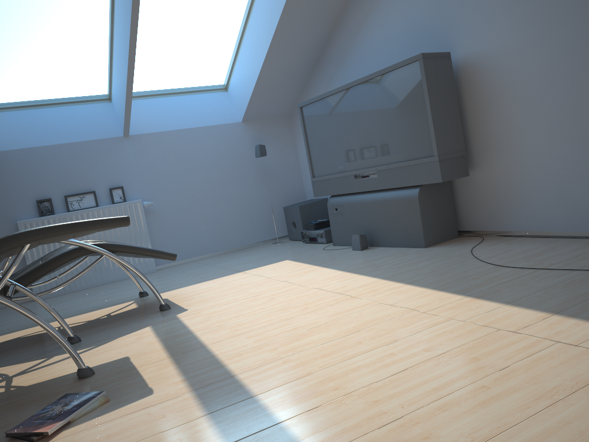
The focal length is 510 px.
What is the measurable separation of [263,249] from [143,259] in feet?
4.27

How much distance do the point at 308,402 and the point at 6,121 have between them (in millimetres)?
4857

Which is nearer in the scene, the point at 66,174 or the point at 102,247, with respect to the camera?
the point at 102,247

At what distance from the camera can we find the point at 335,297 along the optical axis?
2.97 m

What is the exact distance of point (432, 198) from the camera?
159 inches

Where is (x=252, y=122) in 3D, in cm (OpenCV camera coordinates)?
(-51, -119, 619)

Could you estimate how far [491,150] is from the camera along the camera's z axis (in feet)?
12.6

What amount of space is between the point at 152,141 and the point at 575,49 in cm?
415

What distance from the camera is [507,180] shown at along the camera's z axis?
3.76 meters

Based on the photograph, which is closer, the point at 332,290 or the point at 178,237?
the point at 332,290

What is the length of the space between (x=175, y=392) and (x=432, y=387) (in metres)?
0.97

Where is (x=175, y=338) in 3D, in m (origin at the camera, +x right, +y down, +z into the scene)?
(-0.64, 0.63, 2.72)

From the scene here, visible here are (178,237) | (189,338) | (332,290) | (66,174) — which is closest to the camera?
(189,338)

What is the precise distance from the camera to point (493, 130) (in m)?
3.77

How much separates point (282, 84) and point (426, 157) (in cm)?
246

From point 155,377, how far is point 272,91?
426cm

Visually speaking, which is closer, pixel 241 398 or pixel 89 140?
pixel 241 398

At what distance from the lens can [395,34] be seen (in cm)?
449

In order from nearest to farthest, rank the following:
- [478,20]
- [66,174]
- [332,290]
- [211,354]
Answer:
[211,354] → [332,290] → [478,20] → [66,174]

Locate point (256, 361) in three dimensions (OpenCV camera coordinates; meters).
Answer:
(-0.16, 0.59, 2.14)

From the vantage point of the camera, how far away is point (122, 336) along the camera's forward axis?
9.73 ft

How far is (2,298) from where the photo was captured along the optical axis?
2199 millimetres

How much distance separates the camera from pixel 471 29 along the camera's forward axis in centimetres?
377
